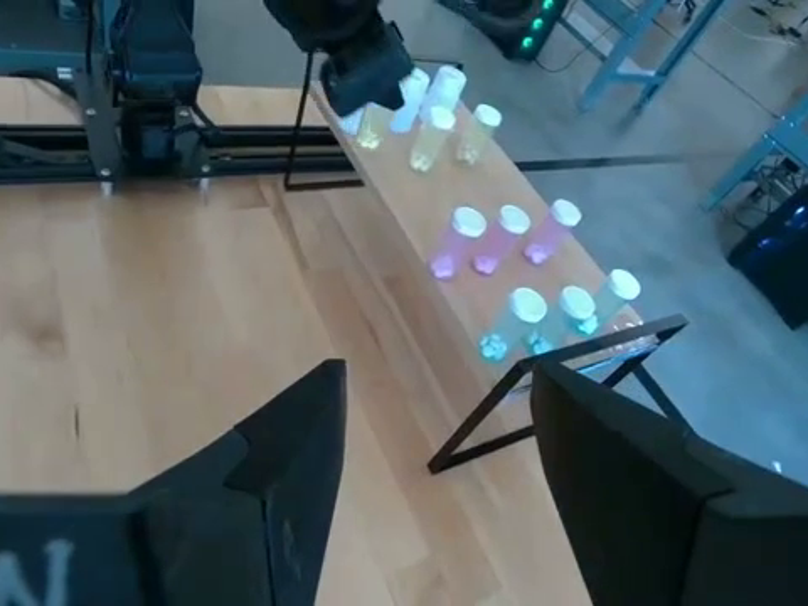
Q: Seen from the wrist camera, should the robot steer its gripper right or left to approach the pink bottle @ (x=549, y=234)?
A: right
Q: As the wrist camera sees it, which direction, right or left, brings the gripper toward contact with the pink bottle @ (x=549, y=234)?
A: right
